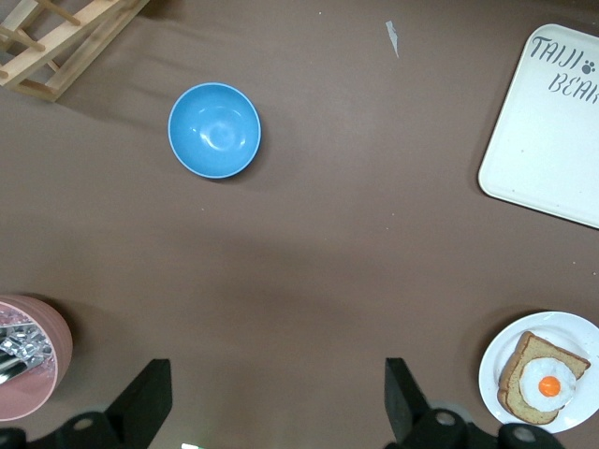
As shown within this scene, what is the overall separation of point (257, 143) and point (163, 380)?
429mm

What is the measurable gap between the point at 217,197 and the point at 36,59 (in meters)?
0.298

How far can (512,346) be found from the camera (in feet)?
1.993

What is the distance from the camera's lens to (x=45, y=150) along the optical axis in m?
0.574

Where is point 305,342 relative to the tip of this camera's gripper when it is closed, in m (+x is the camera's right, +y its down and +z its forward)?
(0.016, 0.134, 0.458)

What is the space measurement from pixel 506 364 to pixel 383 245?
299 mm

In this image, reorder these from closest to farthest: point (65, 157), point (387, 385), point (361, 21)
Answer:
1. point (387, 385)
2. point (361, 21)
3. point (65, 157)

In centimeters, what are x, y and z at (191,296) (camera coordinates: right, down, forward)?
(-18.8, 11.4, 61.2)

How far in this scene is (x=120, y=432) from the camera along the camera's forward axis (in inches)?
4.35

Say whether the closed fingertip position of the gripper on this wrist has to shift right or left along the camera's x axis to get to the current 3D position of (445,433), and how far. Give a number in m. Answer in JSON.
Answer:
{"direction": "right", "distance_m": 0.049}

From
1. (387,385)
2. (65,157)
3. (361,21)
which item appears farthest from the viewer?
(65,157)

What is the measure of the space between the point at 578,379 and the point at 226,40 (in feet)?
2.587

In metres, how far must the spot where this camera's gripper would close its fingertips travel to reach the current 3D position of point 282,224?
0.430

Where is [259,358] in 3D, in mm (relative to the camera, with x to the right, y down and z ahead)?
(-74, 226, 628)

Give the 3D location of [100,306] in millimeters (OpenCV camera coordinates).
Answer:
(-346, 134, 618)

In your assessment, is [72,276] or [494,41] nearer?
[494,41]

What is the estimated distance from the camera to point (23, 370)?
1.948ft

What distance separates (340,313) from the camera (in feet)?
2.010

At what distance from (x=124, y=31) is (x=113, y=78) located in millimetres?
71

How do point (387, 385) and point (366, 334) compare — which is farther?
point (366, 334)

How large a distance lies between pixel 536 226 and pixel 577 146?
136mm

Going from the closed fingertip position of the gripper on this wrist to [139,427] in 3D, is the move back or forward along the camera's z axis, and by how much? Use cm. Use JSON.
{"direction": "back", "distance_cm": 4.2}

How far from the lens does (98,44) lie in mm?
532

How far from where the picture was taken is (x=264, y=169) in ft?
1.884

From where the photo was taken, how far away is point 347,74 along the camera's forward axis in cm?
54.8

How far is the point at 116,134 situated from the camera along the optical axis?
56.8 centimetres

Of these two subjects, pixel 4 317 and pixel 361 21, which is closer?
pixel 361 21
